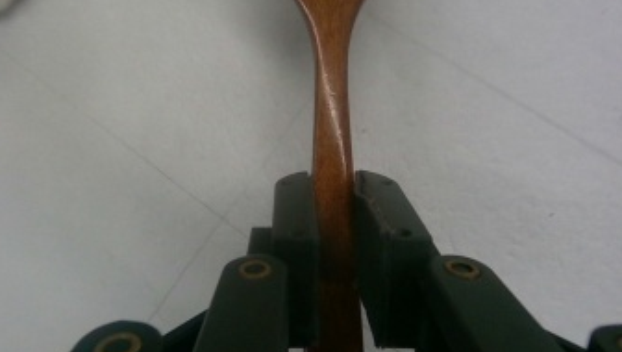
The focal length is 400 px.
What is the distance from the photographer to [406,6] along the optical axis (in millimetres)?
150

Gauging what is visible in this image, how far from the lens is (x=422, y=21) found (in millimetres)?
148

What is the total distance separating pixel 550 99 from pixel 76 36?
0.18m

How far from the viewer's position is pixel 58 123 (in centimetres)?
15.7

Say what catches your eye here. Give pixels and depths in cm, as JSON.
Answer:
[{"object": "handle", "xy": [328, 91], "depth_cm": 10.3}]

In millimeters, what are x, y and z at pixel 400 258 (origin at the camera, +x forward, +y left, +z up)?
(73, -16, -15)

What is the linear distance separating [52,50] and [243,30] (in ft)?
0.26

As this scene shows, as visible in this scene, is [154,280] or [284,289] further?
[154,280]

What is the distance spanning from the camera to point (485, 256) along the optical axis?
0.14 metres

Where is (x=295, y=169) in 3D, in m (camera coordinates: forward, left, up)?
(0.147, 0.006, 0.002)

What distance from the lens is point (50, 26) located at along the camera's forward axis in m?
0.16

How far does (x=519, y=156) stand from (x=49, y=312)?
0.18m

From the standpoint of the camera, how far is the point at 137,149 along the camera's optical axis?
0.15 meters

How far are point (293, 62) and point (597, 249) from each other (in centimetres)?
12.1

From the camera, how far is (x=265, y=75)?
0.498 feet

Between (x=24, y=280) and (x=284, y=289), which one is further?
(x=24, y=280)

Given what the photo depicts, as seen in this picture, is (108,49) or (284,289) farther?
(108,49)

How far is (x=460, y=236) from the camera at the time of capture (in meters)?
0.14
